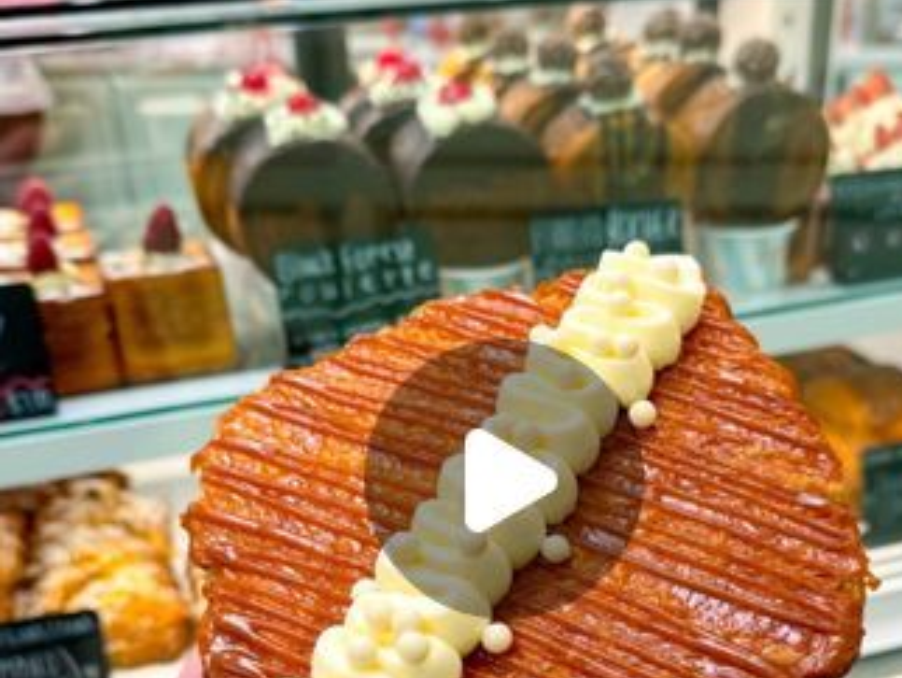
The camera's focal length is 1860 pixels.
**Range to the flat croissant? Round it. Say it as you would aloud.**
forty-four centimetres

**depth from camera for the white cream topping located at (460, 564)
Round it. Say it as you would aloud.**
forty-four centimetres

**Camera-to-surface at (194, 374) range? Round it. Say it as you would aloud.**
sixty-three centimetres

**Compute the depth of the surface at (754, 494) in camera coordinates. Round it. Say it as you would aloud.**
forty-six centimetres

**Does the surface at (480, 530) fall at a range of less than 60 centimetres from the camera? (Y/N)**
Y

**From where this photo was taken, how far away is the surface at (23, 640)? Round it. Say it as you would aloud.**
fifty-seven centimetres

